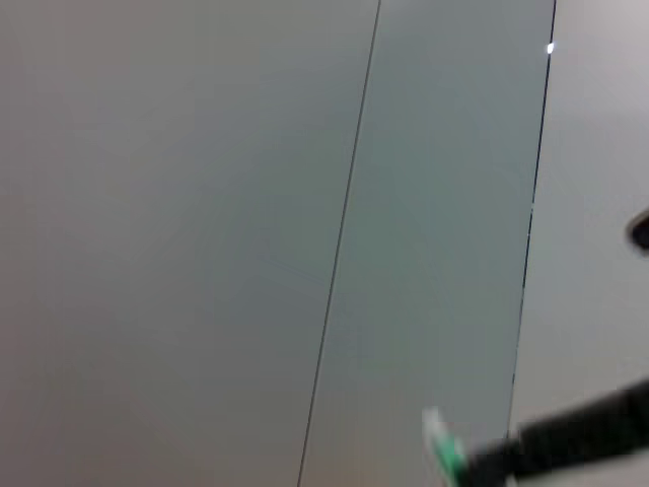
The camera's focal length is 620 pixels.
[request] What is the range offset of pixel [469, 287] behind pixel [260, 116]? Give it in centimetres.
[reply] 25.4 cm
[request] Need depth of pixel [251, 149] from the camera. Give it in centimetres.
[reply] 51.5 cm
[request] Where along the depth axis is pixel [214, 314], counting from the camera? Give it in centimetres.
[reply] 48.5 cm
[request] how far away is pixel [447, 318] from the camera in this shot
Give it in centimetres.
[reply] 73.9 cm
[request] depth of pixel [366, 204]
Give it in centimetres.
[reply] 62.7 cm
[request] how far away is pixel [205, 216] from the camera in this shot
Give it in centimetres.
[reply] 47.9 cm
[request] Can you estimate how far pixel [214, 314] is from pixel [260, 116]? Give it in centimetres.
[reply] 17.0 cm
